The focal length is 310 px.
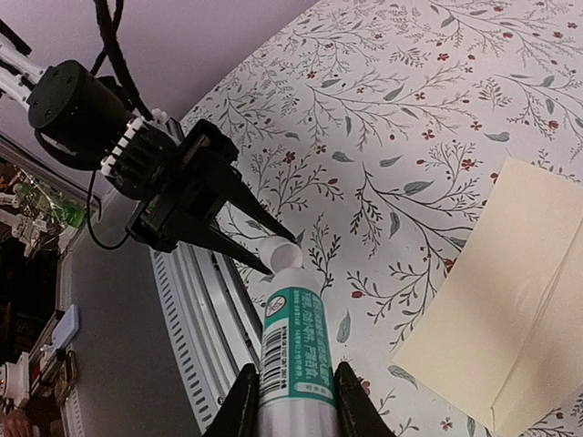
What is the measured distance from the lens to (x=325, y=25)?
519mm

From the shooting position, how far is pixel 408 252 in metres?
0.268

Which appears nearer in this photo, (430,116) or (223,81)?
(430,116)

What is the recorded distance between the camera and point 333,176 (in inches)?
13.81

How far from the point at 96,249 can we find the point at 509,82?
2.671ft

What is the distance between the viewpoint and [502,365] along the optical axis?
0.182 metres

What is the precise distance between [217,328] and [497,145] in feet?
1.203

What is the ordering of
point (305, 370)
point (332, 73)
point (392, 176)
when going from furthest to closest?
point (332, 73) > point (392, 176) > point (305, 370)

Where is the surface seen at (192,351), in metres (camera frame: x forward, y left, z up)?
(0.344, 0.123, -0.166)

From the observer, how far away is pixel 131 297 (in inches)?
18.13

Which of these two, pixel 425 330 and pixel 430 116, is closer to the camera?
pixel 425 330

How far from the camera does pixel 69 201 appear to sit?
2.267 feet

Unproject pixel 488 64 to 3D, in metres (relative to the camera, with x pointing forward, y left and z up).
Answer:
(0.298, -0.241, 0.188)

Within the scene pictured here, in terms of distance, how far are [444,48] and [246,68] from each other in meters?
0.400

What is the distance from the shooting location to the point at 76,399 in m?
0.445

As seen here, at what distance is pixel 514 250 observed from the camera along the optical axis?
21.4cm

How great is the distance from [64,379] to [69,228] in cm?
47.0

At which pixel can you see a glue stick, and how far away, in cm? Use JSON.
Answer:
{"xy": [293, 346], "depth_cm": 8.6}
